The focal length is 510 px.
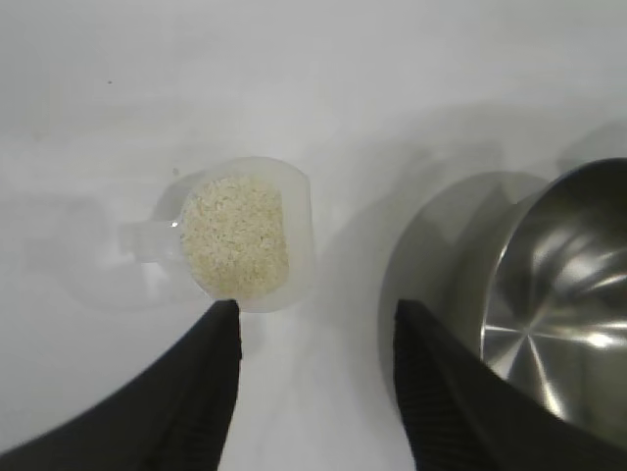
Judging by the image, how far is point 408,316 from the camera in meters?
0.111

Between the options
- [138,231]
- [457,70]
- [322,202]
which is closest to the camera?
[138,231]

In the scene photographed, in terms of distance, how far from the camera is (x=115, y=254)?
27.1 centimetres

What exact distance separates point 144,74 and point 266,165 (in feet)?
0.279

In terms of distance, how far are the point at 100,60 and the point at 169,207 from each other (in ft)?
0.290

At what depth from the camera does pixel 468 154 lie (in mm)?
359

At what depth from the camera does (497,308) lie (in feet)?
1.111

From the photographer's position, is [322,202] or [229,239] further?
[322,202]

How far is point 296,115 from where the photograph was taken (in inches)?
12.46

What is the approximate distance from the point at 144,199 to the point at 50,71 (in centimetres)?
8.2

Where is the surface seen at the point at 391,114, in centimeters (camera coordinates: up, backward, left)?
(7.3, -34.1, -4.8)

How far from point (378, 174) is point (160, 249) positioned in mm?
145

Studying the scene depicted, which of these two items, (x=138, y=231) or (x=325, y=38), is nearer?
(x=138, y=231)

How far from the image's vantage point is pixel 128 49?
28.5 centimetres

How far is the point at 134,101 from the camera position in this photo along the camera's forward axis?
28.3 centimetres

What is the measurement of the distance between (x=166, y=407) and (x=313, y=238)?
0.783ft

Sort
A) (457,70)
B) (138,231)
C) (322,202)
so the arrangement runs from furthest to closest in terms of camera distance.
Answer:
(457,70), (322,202), (138,231)

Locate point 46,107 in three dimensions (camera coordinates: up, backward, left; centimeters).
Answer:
(6.0, -26.8, 14.3)

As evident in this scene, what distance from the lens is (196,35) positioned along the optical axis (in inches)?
11.79

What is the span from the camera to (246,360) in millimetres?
289

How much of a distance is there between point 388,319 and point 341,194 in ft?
0.279

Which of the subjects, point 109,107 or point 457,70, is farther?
point 457,70

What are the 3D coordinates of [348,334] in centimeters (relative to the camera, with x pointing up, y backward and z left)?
(-6.9, -31.3, -1.8)
